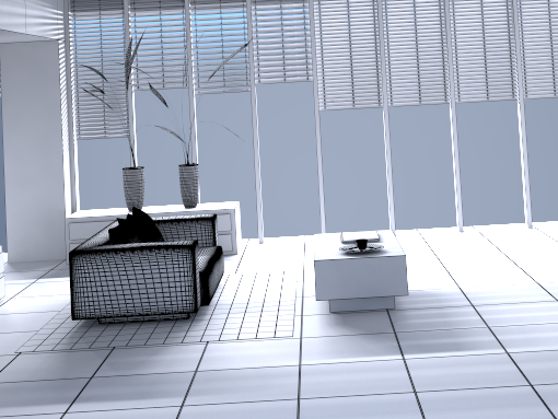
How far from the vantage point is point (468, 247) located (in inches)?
365

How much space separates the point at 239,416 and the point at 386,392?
0.79 metres

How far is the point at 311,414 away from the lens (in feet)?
16.4

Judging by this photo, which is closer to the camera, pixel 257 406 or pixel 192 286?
pixel 257 406

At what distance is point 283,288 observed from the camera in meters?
7.98

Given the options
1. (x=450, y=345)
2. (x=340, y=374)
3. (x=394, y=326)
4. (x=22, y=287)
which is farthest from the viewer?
(x=22, y=287)

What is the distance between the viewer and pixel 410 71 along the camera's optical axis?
1011 centimetres

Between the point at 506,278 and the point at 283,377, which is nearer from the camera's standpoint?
the point at 283,377

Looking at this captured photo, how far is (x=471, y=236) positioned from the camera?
9878 mm

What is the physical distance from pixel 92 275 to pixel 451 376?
2766 mm

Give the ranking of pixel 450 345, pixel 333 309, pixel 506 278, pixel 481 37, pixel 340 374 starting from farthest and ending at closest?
pixel 481 37
pixel 506 278
pixel 333 309
pixel 450 345
pixel 340 374

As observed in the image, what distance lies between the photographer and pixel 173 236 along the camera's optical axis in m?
8.37

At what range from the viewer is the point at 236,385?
5549mm

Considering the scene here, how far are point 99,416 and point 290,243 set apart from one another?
513 centimetres

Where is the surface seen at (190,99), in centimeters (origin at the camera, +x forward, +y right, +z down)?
(1012, -93, -115)

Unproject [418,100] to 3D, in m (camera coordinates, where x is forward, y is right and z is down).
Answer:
(10.16, 1.48, -1.15)

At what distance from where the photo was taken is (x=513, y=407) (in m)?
4.89

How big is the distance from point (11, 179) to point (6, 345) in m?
3.56

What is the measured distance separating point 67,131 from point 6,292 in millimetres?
2165

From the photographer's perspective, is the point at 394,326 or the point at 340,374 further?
the point at 394,326

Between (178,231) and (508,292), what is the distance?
2.78 m

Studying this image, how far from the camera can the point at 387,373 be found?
557 cm

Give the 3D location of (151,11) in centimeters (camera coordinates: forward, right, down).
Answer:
(1086, -146, -224)
